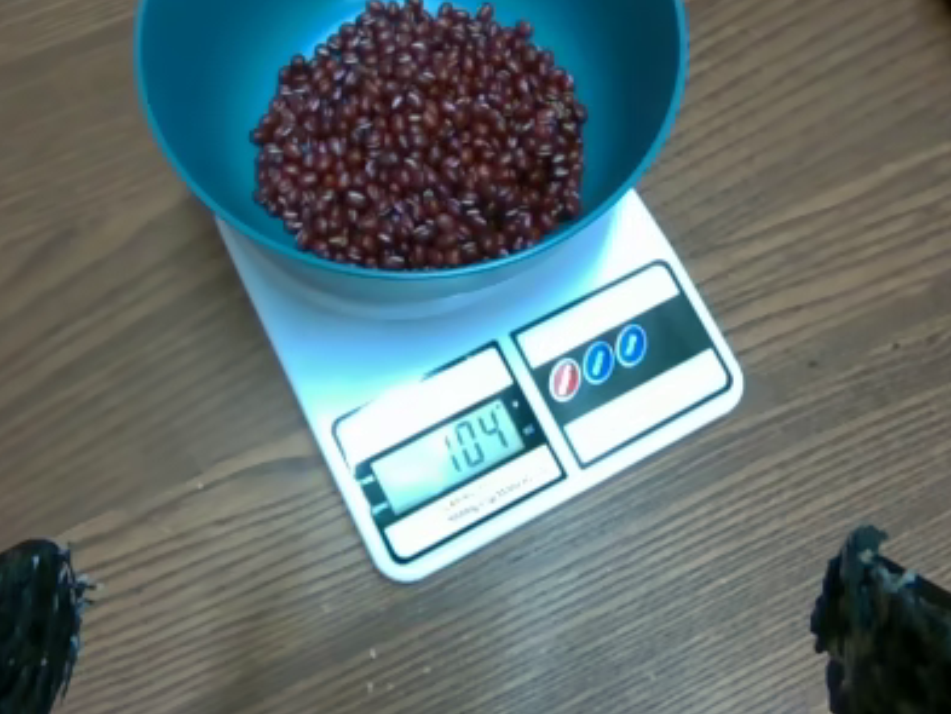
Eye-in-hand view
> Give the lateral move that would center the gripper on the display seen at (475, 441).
right by 0.6 cm
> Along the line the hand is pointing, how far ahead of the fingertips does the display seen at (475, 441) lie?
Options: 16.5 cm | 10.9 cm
16.5 cm
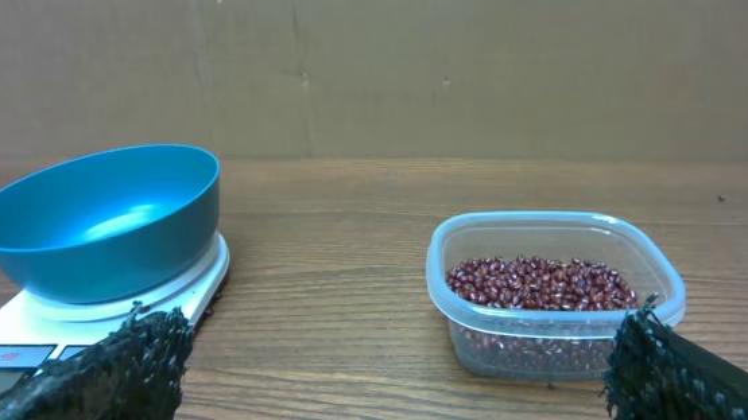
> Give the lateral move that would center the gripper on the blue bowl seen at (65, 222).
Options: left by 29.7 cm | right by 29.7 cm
left by 29.7 cm
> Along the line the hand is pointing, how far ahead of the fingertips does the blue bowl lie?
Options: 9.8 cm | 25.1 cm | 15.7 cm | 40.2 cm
25.1 cm
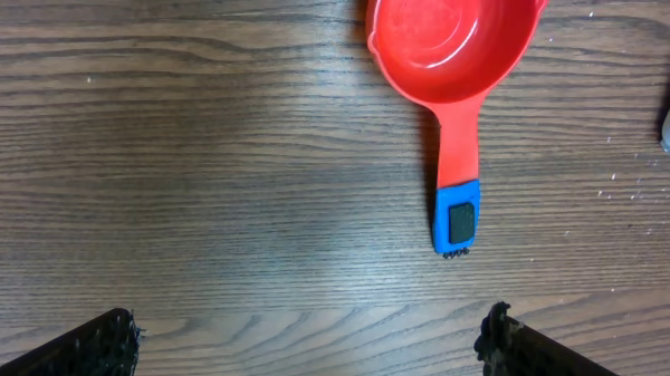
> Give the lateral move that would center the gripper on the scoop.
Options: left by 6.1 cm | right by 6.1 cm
right by 6.1 cm
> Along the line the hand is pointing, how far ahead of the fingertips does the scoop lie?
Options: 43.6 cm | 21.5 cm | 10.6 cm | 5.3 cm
10.6 cm
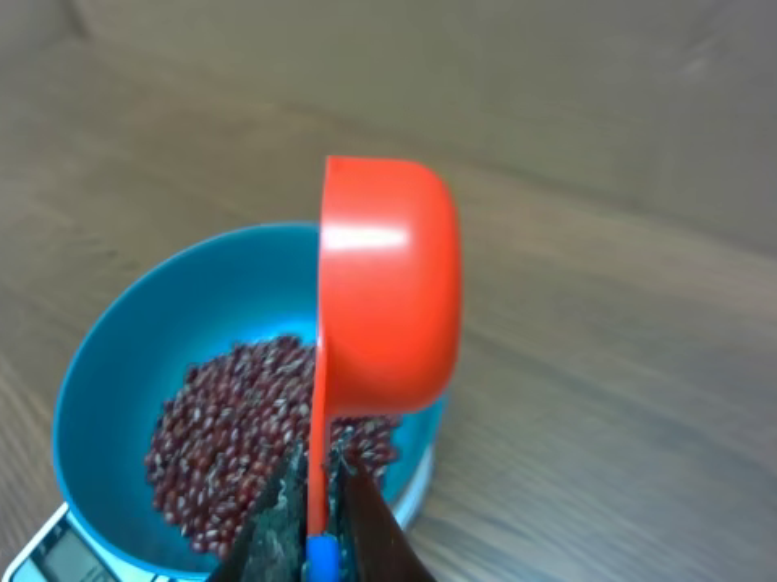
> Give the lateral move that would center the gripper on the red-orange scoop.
right by 1.1 cm
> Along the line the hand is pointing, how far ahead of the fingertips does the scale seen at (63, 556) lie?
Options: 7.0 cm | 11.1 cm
11.1 cm
